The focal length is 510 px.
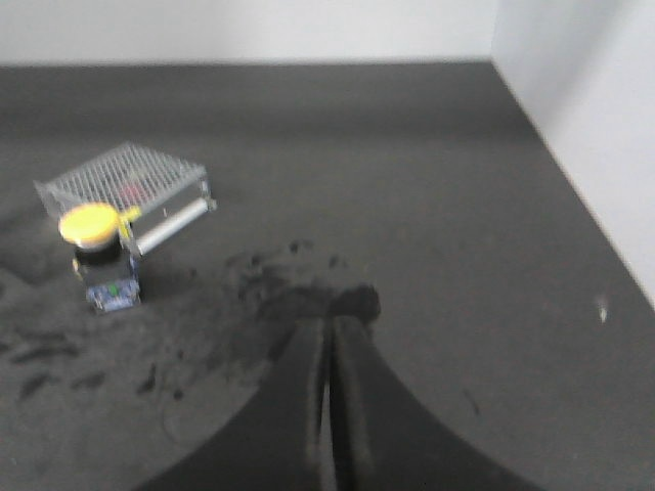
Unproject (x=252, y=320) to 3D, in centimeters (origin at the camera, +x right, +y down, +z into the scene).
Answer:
(-5.6, 6.8, 37.4)

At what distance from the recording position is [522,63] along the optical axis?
67.8 cm

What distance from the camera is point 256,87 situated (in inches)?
30.03

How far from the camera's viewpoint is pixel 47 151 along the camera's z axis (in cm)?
60.8

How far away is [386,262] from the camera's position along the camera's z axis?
1.392 feet

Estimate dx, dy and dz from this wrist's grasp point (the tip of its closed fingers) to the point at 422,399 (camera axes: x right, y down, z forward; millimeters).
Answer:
(59, 77, 196)

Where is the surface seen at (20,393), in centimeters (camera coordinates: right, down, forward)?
(-19.8, 10.6, 32.9)

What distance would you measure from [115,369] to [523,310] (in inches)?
11.46

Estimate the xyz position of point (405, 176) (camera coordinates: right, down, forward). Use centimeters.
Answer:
(8.3, -5.6, 53.7)

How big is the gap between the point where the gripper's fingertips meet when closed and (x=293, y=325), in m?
0.25

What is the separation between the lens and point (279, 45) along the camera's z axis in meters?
0.85

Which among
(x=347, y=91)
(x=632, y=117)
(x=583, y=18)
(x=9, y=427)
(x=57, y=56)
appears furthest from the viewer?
(x=57, y=56)

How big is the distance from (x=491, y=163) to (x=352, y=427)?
51.9cm

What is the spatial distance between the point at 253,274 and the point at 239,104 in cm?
36.7

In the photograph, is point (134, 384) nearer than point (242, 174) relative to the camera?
Yes

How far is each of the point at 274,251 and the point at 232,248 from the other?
0.125 ft

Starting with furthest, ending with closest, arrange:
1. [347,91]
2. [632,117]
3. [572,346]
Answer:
[347,91], [632,117], [572,346]

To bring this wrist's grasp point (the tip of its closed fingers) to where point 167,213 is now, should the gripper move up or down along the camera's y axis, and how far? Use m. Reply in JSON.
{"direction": "up", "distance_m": 0.044}

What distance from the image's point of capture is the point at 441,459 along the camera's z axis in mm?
65

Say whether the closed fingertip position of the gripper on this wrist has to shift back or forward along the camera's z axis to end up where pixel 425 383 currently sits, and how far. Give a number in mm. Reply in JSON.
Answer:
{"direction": "forward", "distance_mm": 206}

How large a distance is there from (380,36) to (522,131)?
33.3cm

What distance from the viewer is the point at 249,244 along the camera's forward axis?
0.45 metres

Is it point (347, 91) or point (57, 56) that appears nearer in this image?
point (347, 91)

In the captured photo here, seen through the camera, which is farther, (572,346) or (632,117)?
(632,117)

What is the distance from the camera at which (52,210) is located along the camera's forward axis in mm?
478

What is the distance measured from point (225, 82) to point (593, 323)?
0.62 meters

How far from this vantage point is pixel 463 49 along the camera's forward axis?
846mm
